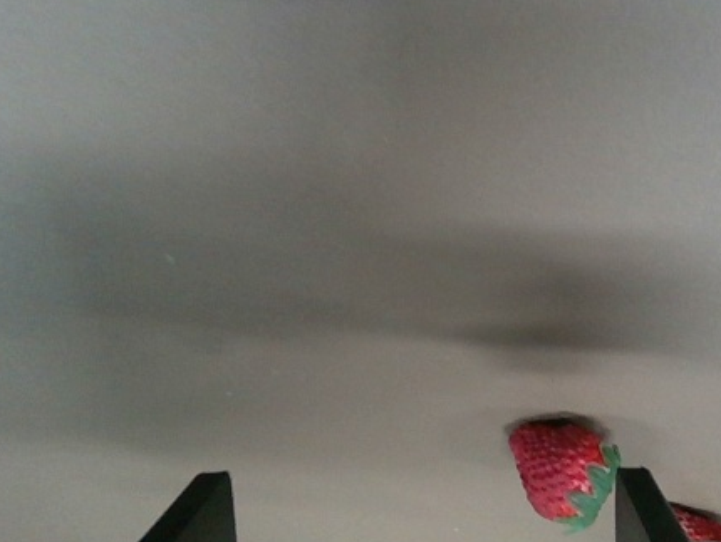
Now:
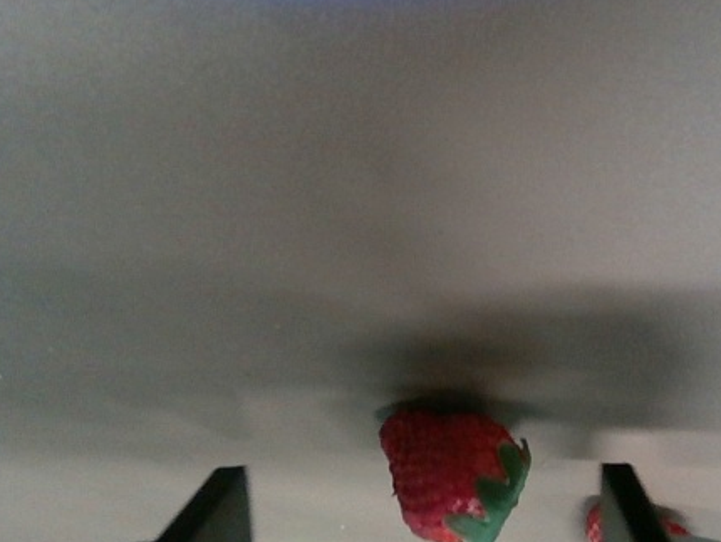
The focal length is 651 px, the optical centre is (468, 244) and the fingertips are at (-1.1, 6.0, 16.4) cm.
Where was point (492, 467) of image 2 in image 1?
[599, 458]
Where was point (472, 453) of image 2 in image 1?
[584, 449]
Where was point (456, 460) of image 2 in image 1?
[573, 454]
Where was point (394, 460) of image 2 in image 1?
[523, 457]
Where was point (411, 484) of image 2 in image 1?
[539, 471]
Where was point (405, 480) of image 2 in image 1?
[533, 469]
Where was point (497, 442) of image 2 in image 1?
[597, 446]
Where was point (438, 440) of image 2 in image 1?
[558, 441]
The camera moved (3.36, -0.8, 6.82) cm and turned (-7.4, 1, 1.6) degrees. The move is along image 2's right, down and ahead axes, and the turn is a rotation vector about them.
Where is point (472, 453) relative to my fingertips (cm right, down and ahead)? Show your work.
Match in image 1: (584, 449)
Lens distortion: small
With the camera's turn undone = (584, 449) rotated by (7.4, -1, -1.6) degrees = (573, 356)
Shift in x = 573 - 472 = 101 px
Pixels from centre = 573 - 468 = 105 px
Depth = (focal length · move right - pixels from centre · move ahead) / shift = (651 · 3.36 - 105 · 6.82) / 101 = (2187.36 - 716.1) / 101 = 1471.26 / 101 = 14.6 cm
Right of the camera = (x - centre x) · depth / focal length = (472 - 468) · 14.6 / 651 = 0.1 cm
Down from the camera = (y - centre y) · depth / focal length = (453 - 244) · 14.6 / 651 = 4.7 cm
From the fingertips = (right, down, depth) - fingertips = (0.1, 4.7, 14.6) - (-1.1, 6.0, 16.4) = (1.2, -1.3, -1.8) cm
Would closing now pinch that exact spot? maybe
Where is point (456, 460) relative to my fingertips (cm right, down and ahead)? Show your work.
Match in image 1: (573, 454)
Lens distortion: small
With the camera's turn undone = (573, 454) rotated by (7.4, -1, -1.6) degrees = (563, 361)
Shift in x = 563 - 456 = 107 px
Pixels from centre = 563 - 468 = 95 px
Depth = (focal length · move right - pixels from centre · move ahead) / shift = (651 · 3.36 - 95 · 6.82) / 107 = (2187.36 - 647.9) / 107 = 1539.46 / 107 = 14.4 cm
Right of the camera = (x - centre x) · depth / focal length = (456 - 468) · 14.4 / 651 = -0.3 cm
Down from the camera = (y - centre y) · depth / focal length = (460 - 244) · 14.4 / 651 = 4.8 cm
From the fingertips = (right, down, depth) - fingertips = (-0.3, 4.8, 14.4) - (-1.1, 6.0, 16.4) = (0.8, -1.2, -2.0) cm
Would closing now pinch that exact spot? maybe
